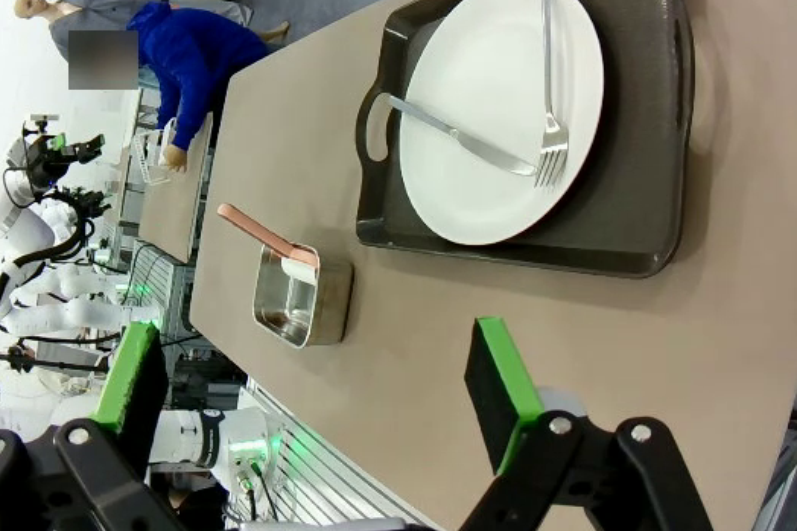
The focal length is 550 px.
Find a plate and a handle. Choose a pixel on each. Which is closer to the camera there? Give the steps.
Plate: at (479, 72), depth ≈ 52.8 cm
Handle: at (283, 247), depth ≈ 69.8 cm
Compare the depths: 52.8 < 69.8
Closer to the camera: plate
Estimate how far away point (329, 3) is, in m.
2.97
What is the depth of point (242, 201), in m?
1.06
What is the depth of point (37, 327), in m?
1.90
